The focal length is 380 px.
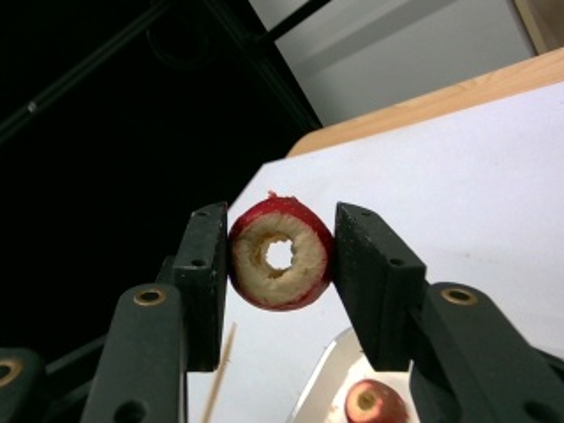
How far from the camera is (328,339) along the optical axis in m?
0.271

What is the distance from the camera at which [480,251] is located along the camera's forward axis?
0.247 m

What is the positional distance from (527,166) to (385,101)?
63.54 inches

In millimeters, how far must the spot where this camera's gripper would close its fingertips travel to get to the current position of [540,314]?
159

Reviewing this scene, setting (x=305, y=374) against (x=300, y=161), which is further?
(x=300, y=161)

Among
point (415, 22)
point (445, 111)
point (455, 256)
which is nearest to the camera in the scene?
point (455, 256)

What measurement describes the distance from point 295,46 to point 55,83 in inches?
42.83

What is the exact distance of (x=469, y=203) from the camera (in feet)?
0.927

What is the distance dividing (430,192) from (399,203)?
2.7 cm

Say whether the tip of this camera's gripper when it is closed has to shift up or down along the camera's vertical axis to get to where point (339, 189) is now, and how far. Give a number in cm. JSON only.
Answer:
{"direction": "up", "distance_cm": 3.0}

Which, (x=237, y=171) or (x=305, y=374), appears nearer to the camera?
(x=305, y=374)

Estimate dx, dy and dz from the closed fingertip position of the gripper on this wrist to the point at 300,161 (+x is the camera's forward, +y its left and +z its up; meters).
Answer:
(0.446, -0.026, 0.079)

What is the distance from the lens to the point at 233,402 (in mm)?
283

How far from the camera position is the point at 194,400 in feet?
1.023

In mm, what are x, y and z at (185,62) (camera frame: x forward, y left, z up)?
(1554, 399, 616)

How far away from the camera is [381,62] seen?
1.672 metres

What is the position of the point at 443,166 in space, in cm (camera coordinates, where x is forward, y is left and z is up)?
(33.4, -13.5, 3.8)

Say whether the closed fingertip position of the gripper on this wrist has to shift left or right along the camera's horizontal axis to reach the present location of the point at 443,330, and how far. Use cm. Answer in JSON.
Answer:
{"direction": "right", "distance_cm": 2.6}

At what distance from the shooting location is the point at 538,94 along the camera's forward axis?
1.058 feet

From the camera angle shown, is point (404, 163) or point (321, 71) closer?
point (404, 163)

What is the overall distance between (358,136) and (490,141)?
217mm

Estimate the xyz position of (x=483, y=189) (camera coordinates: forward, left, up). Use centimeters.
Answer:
(28.4, -14.3, 1.6)

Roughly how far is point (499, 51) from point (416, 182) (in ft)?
4.522

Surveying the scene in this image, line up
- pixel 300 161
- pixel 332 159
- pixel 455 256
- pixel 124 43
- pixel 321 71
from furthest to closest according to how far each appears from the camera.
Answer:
pixel 321 71
pixel 124 43
pixel 300 161
pixel 332 159
pixel 455 256

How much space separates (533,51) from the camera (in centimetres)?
137.0

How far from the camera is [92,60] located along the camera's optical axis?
50.89 inches

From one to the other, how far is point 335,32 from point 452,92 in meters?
1.387
